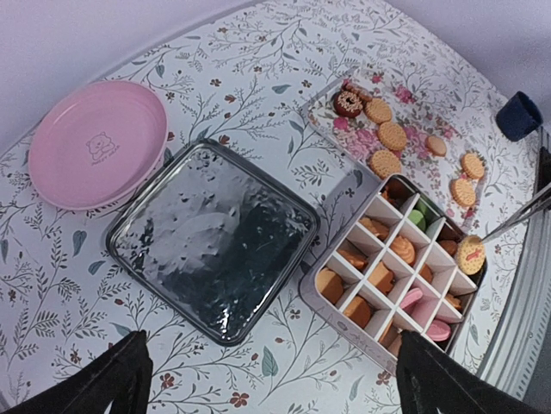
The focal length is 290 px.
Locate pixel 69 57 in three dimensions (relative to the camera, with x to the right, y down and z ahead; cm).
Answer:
(-29.9, -21.3, 32.3)

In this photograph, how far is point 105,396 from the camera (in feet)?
0.198

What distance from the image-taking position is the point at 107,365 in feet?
0.217

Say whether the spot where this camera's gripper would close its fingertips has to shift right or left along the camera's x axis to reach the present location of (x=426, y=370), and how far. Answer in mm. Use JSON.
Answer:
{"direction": "right", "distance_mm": 46}

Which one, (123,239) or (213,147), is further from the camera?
(213,147)

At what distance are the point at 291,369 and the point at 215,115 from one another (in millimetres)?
329

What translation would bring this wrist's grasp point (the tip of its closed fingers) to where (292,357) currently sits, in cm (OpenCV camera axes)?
(2.0, 10.9, 18.5)

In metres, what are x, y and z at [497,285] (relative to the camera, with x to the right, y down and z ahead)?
(0.347, 0.128, 0.351)

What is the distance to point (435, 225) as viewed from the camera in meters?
0.324

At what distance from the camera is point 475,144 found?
0.463 m

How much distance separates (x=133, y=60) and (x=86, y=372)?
47.9 centimetres

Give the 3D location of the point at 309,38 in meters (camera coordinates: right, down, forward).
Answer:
(0.069, -0.310, 0.493)

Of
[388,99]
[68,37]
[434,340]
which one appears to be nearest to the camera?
[434,340]

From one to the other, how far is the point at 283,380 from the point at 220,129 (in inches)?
12.26

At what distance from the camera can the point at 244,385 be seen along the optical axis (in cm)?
25.9

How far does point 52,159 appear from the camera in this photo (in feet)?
1.014

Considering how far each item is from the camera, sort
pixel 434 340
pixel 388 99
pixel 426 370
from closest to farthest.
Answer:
pixel 426 370 → pixel 434 340 → pixel 388 99

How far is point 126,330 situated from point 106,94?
0.312 m

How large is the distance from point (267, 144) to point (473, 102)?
0.499m

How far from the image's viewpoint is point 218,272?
0.986ft

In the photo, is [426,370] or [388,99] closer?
[426,370]

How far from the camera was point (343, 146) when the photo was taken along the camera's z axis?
0.394 metres

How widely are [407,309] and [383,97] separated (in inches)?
13.45

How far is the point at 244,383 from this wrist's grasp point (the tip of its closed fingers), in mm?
214

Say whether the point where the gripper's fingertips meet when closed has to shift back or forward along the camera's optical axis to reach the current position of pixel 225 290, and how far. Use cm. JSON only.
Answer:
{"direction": "forward", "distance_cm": 20.0}

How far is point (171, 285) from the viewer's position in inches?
11.27

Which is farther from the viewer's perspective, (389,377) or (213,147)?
(213,147)
